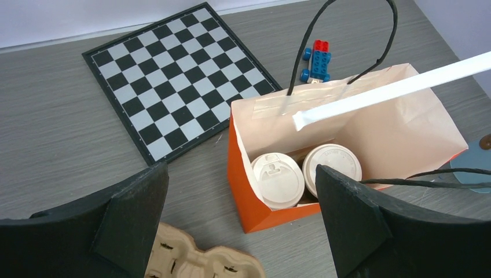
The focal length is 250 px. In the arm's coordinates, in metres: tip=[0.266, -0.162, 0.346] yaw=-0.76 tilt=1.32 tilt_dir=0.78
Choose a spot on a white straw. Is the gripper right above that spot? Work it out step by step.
White straw: at (391, 92)
Spot straight below the gripper: (224, 230)
Offset right in the picture ≈ 0.113 m
Offset up in the picture ≈ 0.064 m
Picture right, in the arm's axes = (cos(yaw), sin(yaw)) = (cos(-0.76), sin(-0.76)) = (0.725, -0.689)
Picture up, in the arm's axes = (-sin(yaw), cos(yaw)) = (0.689, 0.725)
Move = offset right * picture right + offset up * picture up = 0.113 * (0.725, -0.689) + 0.064 * (0.689, 0.725) = (0.126, -0.031) m
New position = tip + move = (0.266, -0.162) + (0.126, -0.031) = (0.392, -0.193) m
Length of the move = sqrt(0.126^2 + (-0.031)^2) = 0.130 m
Lined up (within 0.02 m)? 0.130 >= 0.02, so no
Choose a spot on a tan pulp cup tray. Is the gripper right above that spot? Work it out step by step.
Tan pulp cup tray: at (178, 260)
Spot straight below the gripper: (224, 230)
Offset right in the picture ≈ -0.070 m
Offset up in the picture ≈ -0.050 m
Picture right, in the arm's axes = (cos(yaw), sin(yaw)) = (cos(-0.76), sin(-0.76)) = (0.725, -0.689)
Picture up, in the arm's axes = (-sin(yaw), cos(yaw)) = (0.689, 0.725)
Move = offset right * picture right + offset up * picture up = -0.070 * (0.725, -0.689) + (-0.050) * (0.689, 0.725) = (-0.085, 0.012) m
New position = tip + move = (0.266, -0.162) + (-0.085, 0.012) = (0.181, -0.150) m
Length of the move = sqrt((-0.085)^2 + 0.012^2) = 0.086 m
Lined up (within 0.02 m)? 0.086 >= 0.02, so no
